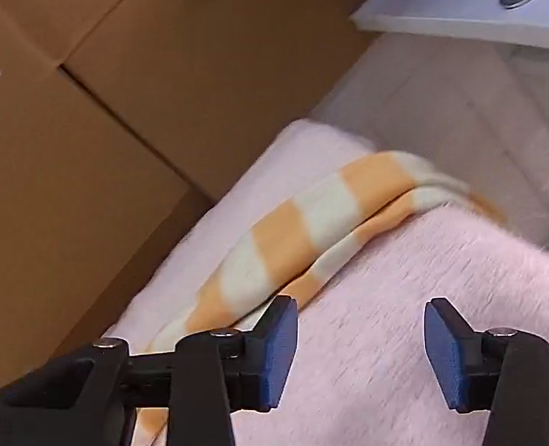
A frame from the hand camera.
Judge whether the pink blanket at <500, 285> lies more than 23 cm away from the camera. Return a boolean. False
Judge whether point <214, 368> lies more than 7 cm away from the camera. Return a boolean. True
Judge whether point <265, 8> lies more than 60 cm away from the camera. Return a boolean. False
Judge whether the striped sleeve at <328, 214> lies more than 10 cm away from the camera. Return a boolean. True
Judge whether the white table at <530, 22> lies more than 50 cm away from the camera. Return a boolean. False
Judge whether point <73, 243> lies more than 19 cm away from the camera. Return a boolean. True
